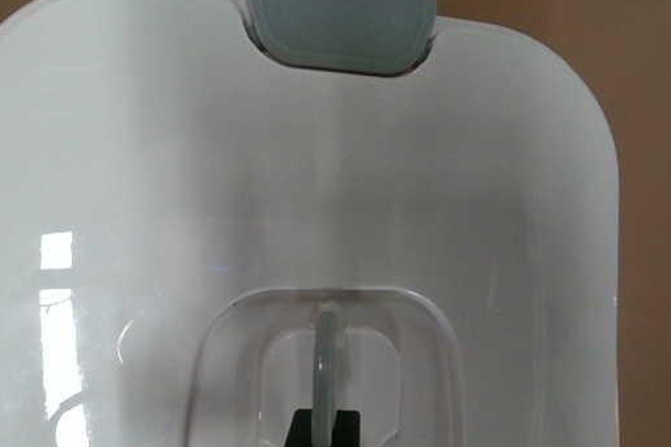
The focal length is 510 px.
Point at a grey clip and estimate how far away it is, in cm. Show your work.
Position in the image: (340, 25)
Opposite edges: (249, 13), (429, 40)
Size in the image = sqrt((429 - 249)**2 + (40 - 13)**2) = 182 px
Real size ~ 7.0 cm
Distance = focal length * real size / size in the image = 510 * 7.0 / 182 = 19.6 cm
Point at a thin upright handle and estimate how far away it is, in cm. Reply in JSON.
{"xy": [325, 336], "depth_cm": 18.4}
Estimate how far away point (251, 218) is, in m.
0.204
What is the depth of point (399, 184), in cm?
21.4
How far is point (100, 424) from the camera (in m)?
0.188
